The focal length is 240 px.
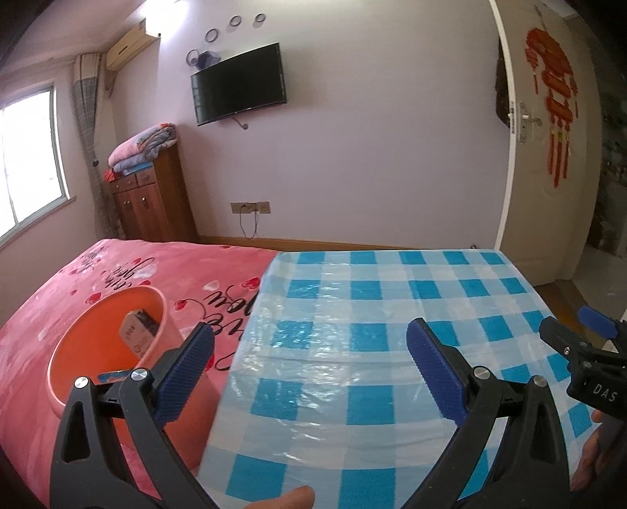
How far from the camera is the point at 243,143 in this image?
1500 millimetres

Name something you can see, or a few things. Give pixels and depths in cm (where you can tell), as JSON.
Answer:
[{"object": "round orange plastic bin", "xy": [98, 360]}, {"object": "tilted cardboard box", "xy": [138, 331], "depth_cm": 26.0}]

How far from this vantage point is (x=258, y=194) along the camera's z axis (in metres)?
1.68

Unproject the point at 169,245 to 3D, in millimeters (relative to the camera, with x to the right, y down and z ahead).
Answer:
(-604, -45, 911)

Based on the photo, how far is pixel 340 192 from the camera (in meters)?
1.49

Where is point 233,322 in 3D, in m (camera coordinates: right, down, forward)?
(-0.179, 0.157, 0.531)

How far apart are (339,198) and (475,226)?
937 mm

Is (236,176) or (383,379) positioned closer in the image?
(383,379)

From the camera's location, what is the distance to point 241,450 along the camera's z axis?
18.9cm

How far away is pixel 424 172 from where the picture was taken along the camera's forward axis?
4.113 ft

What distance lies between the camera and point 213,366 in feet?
1.39

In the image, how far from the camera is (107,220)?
1.88 meters

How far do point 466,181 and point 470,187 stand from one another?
0.04 m

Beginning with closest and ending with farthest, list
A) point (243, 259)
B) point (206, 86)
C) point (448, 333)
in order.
point (448, 333) < point (243, 259) < point (206, 86)

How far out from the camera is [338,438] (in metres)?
0.20

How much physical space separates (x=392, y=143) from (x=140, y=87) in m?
2.30

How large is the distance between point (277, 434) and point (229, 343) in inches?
11.89

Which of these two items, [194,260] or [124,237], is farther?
[124,237]
